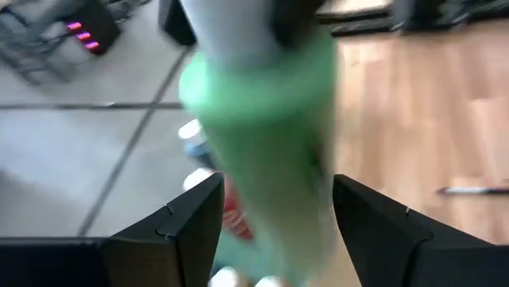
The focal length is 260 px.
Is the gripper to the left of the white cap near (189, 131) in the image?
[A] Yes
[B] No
B
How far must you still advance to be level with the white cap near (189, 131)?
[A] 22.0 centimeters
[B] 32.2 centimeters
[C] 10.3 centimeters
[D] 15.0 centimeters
A
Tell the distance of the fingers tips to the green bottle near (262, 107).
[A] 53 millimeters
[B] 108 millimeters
A
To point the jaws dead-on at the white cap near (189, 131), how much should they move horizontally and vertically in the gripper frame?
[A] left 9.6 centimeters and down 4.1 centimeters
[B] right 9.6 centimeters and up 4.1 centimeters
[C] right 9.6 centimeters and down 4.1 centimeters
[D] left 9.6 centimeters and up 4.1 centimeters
A
